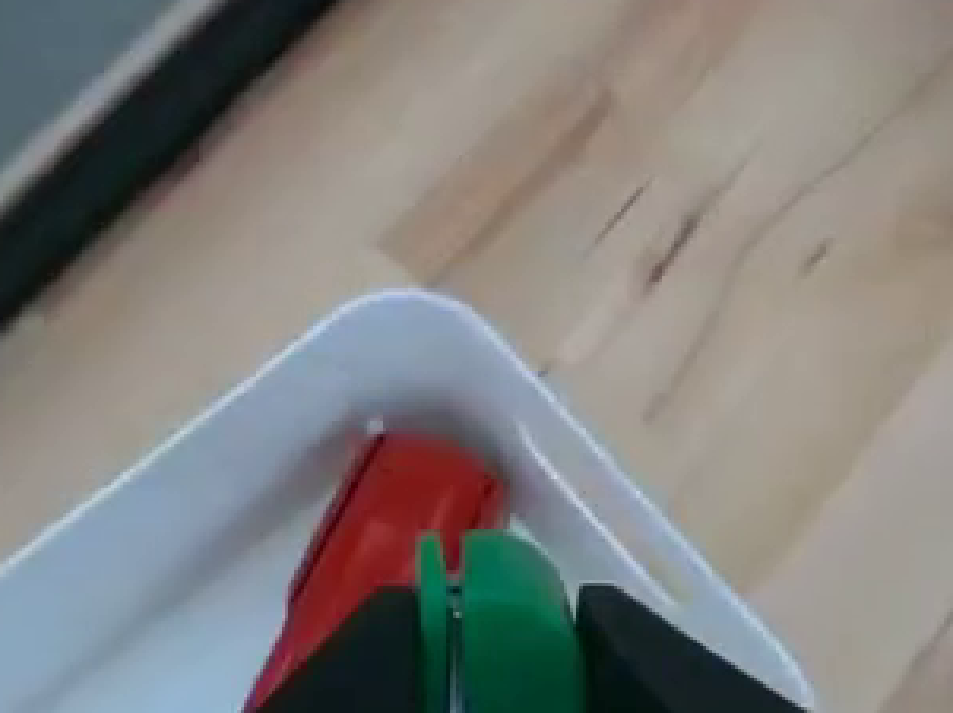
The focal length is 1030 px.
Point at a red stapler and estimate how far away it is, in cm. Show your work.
Pixel: (362, 549)
Endpoints: (270, 650), (471, 448)
Size in pixels = √((471 - 270)² + (650 - 448)²) = 285 px
Actual size ≈ 6.8 cm
Depth = focal length × actual size / size in pixels = 1030 × 6.8 / 285 = 24.6 cm
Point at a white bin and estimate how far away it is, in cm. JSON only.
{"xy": [77, 648], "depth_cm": 26.5}
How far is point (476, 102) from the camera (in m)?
0.338
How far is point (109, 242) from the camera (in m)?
0.330
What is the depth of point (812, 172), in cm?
32.2
